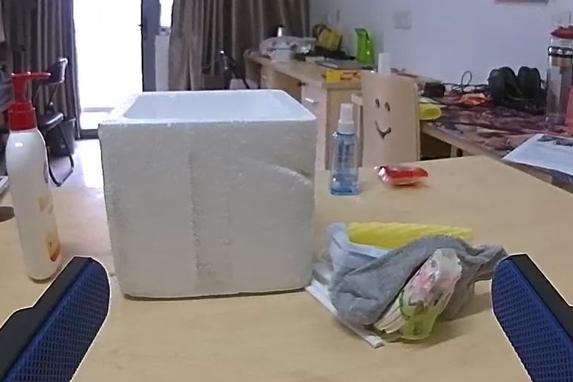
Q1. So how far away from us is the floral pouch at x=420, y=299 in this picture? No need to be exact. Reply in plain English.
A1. From the viewpoint of this photo, the floral pouch at x=420, y=299 is 31 cm away.

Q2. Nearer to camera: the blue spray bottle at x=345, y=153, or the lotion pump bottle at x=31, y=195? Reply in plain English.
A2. Between the blue spray bottle at x=345, y=153 and the lotion pump bottle at x=31, y=195, the one more in the foreground is the lotion pump bottle.

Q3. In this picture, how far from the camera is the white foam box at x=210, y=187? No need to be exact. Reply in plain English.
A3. The camera is separated from the white foam box at x=210, y=187 by 36 cm.

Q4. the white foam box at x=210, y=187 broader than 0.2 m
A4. no

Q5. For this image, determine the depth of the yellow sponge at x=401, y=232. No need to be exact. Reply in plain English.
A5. The z-distance from the camera to the yellow sponge at x=401, y=232 is 38 cm.

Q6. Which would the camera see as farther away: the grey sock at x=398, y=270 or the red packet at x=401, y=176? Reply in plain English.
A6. When the grey sock at x=398, y=270 and the red packet at x=401, y=176 are compared by camera distance, the farther is the red packet.

